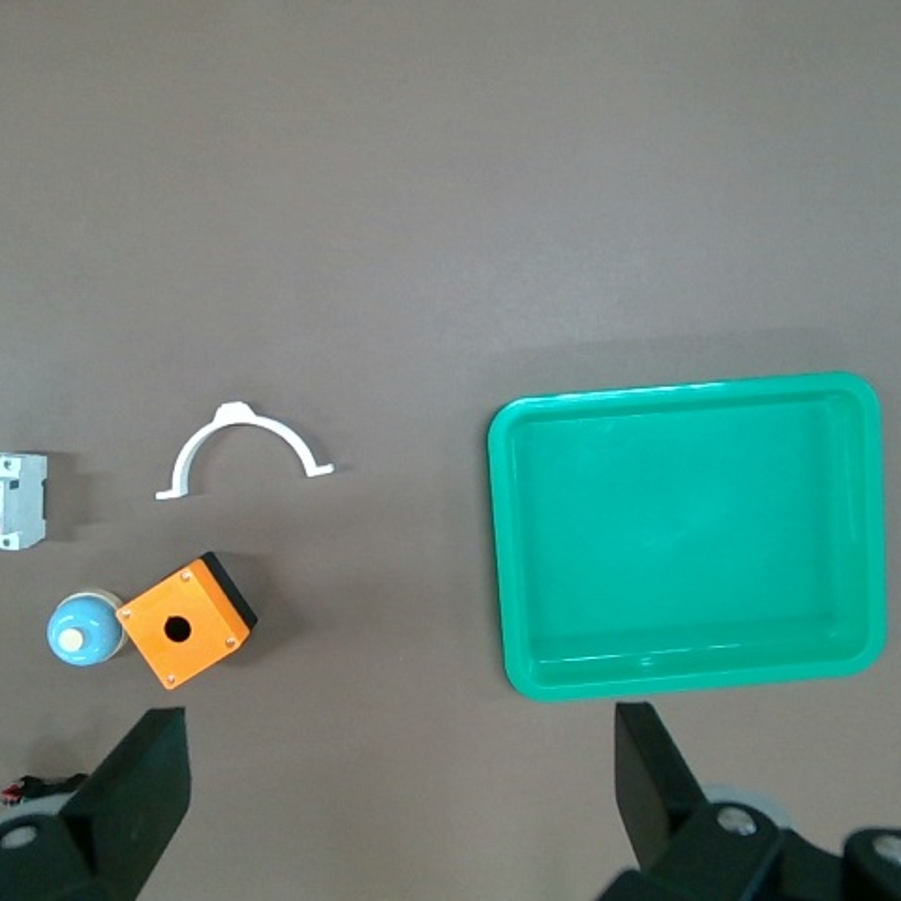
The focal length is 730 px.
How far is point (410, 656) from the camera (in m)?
0.649
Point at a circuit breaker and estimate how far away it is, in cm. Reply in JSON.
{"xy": [0, 502], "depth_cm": 56.7}
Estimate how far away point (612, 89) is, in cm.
60.6
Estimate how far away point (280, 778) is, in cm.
65.8
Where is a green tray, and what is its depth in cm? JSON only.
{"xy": [689, 530], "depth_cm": 64.0}
